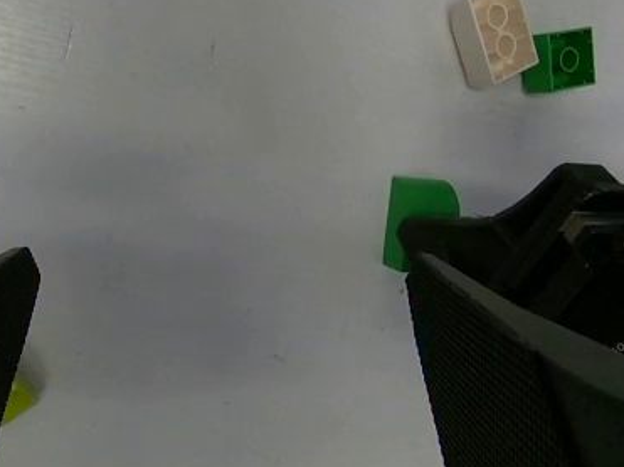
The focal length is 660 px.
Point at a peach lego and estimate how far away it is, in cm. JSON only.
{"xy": [495, 34], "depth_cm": 33.2}
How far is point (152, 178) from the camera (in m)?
0.301
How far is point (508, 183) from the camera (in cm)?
37.0
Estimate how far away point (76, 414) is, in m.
0.301
